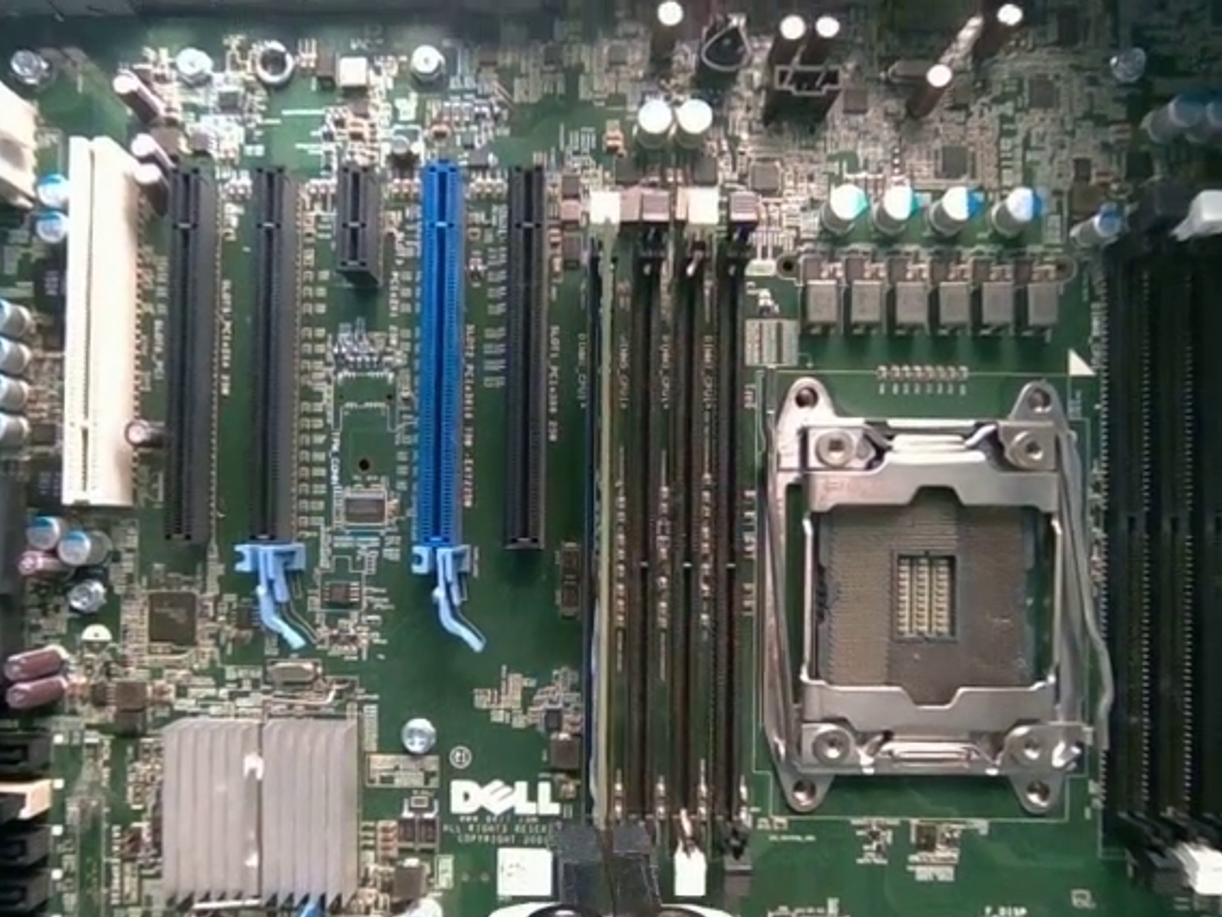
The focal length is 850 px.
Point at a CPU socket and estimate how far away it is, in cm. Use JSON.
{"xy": [919, 569], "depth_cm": 20.3}
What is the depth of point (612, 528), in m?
0.20
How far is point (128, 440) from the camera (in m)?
0.20
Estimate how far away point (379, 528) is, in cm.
20.8
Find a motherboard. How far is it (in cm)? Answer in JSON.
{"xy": [532, 425], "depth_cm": 20.3}
